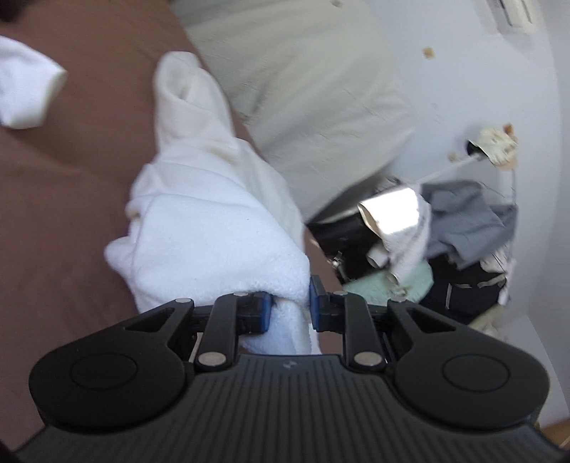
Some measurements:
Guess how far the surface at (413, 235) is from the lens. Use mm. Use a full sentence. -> From the viewpoint of this photo, the surface at (413, 235) is 1085 mm away.
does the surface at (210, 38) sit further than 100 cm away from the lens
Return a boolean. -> False
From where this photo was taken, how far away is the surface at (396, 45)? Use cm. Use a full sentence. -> The surface at (396, 45) is at a depth of 95.4 cm.
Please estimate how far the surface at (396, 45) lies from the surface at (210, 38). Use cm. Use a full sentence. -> The distance separating the surface at (396, 45) and the surface at (210, 38) is roughly 83.9 cm.
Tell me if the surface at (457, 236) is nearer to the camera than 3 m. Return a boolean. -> True
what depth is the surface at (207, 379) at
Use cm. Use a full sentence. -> The distance between the lens and the surface at (207, 379) is 5.4 cm.
